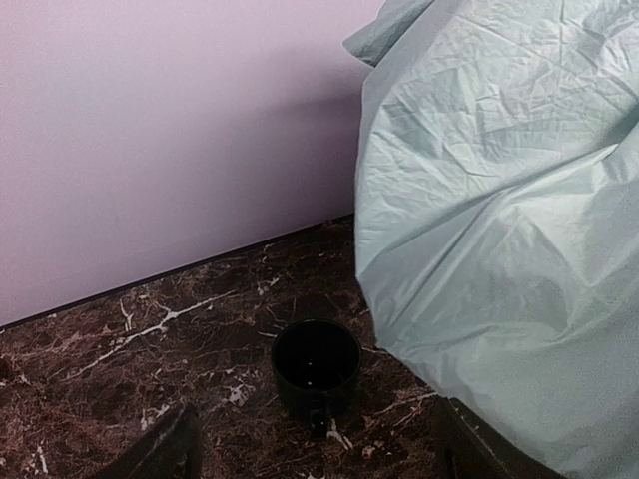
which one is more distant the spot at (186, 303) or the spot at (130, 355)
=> the spot at (186, 303)
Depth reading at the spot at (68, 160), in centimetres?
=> roughly 38.0 centimetres
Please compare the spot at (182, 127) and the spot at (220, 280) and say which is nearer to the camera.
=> the spot at (182, 127)
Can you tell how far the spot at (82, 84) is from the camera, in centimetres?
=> roughly 34.1 centimetres
